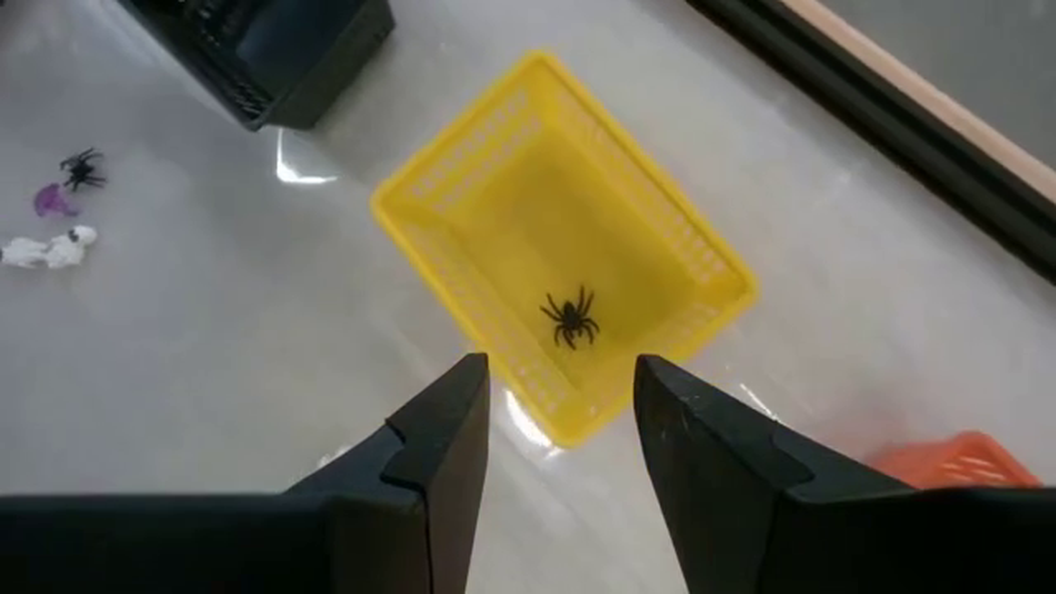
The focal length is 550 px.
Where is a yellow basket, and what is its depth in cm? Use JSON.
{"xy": [530, 212], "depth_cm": 30.2}
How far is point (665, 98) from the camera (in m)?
0.297
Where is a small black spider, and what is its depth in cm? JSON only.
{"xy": [78, 165], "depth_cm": 36.4}
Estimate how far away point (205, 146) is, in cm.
34.8
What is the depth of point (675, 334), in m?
0.257
